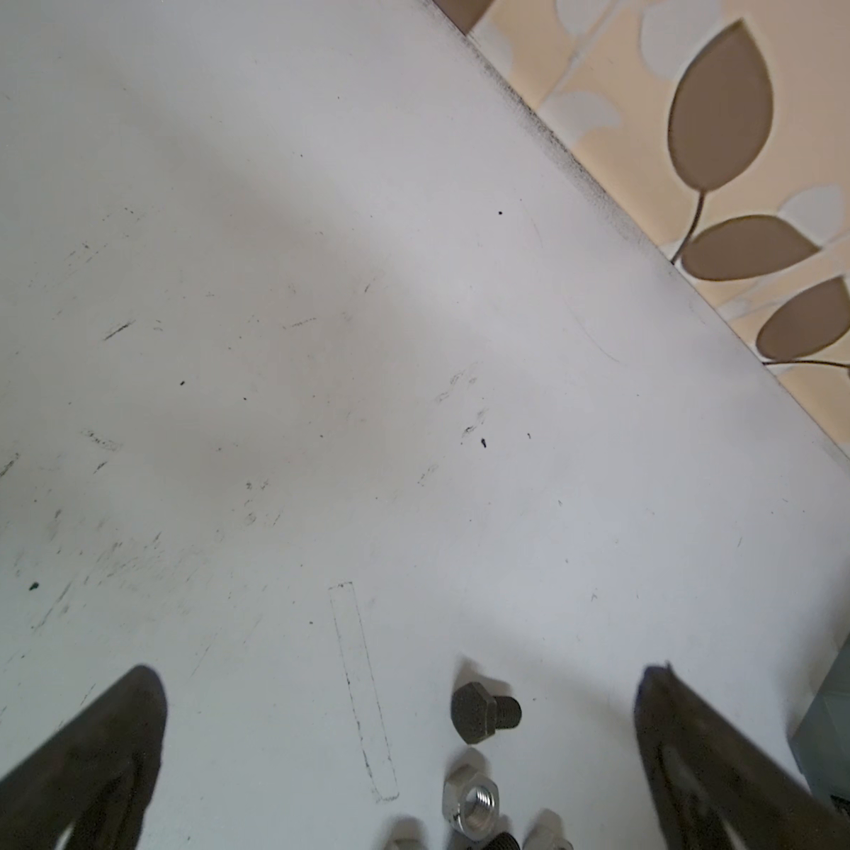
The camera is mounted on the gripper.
Q: From this vantage point, how far off is the nut at pixel (467, 789)?
Options: 12.0 centimetres | 21.7 centimetres
A: 21.7 centimetres
Q: Measure the black bolt at pixel (482, 712) to the nut at pixel (467, 789), straight line.
Options: 4.8 centimetres | 3.1 centimetres
A: 3.1 centimetres
Q: please estimate depth for the black bolt at pixel (482, 712)
Options: 22.2 centimetres | 43.0 centimetres
A: 22.2 centimetres
Q: Can you estimate how wide the black bolt at pixel (482, 712) actually is?
Options: 4.8 centimetres | 3.1 centimetres
A: 3.1 centimetres
